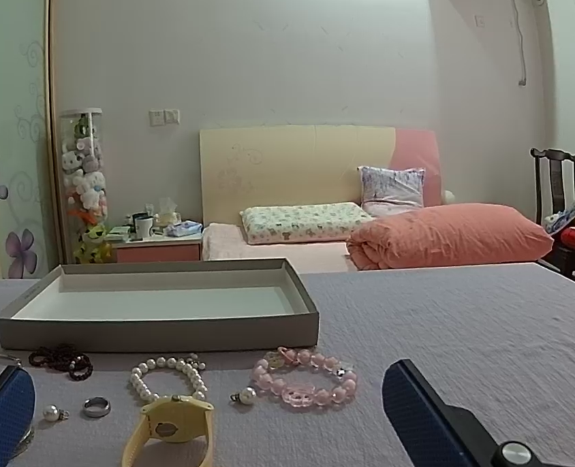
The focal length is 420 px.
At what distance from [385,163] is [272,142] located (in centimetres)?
71.1

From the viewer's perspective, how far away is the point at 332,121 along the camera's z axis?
8.199ft

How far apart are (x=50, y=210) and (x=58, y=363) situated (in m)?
2.185

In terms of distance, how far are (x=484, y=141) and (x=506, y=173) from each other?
0.307 meters

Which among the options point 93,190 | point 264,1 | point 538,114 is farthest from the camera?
point 538,114

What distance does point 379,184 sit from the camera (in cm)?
241.3

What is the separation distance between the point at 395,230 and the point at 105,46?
1.959m

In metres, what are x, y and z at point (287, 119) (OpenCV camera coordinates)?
(0.011, -0.676, 2.449)

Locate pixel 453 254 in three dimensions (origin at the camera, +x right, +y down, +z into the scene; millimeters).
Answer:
(561, 67, 1336)

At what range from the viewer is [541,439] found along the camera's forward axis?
239 millimetres

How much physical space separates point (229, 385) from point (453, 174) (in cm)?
270.6

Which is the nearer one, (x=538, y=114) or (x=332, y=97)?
(x=332, y=97)

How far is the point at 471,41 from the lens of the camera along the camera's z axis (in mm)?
2577

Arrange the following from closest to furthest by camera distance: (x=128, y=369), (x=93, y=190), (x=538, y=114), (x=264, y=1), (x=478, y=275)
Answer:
(x=128, y=369) → (x=478, y=275) → (x=93, y=190) → (x=264, y=1) → (x=538, y=114)

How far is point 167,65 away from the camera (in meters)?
2.265

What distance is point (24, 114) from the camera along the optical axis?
5.941 ft

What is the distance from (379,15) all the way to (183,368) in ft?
8.811

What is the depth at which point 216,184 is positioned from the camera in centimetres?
236.6

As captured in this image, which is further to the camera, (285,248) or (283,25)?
(283,25)

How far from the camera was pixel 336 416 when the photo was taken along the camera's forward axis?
0.949 feet

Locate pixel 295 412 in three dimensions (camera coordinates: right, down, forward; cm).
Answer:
(1.0, 13.2, 29.5)

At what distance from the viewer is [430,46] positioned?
8.298 ft

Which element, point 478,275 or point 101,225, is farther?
point 101,225
